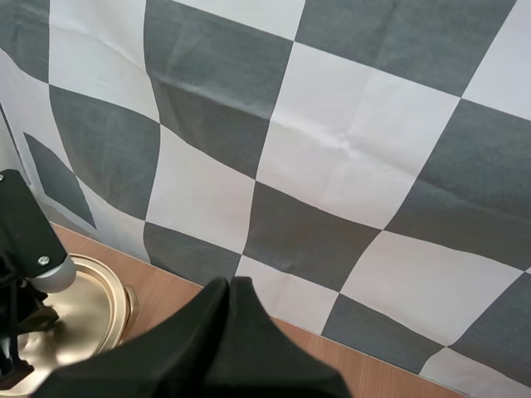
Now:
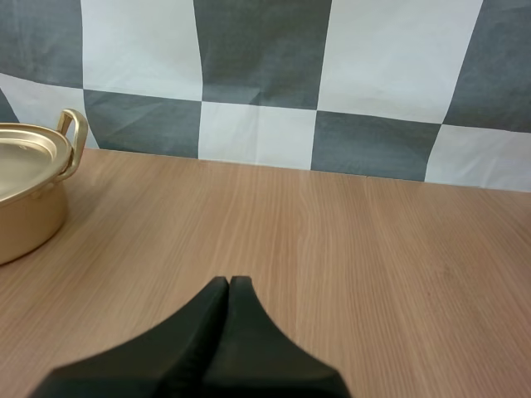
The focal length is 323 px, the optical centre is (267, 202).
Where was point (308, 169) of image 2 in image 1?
[318, 333]
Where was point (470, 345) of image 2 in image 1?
out of view
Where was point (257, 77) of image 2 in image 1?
[293, 257]
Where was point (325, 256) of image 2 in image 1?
out of view
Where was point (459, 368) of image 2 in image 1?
out of view
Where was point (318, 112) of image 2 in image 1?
[340, 294]
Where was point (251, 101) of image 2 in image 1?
[284, 269]
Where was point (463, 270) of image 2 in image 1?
out of view
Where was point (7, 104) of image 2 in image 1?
[83, 196]
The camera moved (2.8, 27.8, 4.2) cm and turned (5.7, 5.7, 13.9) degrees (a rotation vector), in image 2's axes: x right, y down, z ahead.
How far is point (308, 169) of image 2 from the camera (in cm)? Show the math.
Same point in image 1: (318, 333)
Lens distortion: small
Corrected for the turn = (318, 333) rotated by (-5.7, -5.7, -13.9) degrees = (322, 356)
Shift in y = 356 - 169 = 187 px
Pixels from centre = 356 - 202 = 154 px
Depth = (focal length · move down - pixels from centre · move ahead) / shift = (323 · 27.8 - 154 · 4.2) / 187 = (8979.4 - 646.8) / 187 = 8332.6 / 187 = 44.6 cm
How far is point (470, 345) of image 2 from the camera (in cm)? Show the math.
Same point in image 1: out of view, so can't triangulate
Estimated depth ≈ 23.9 cm
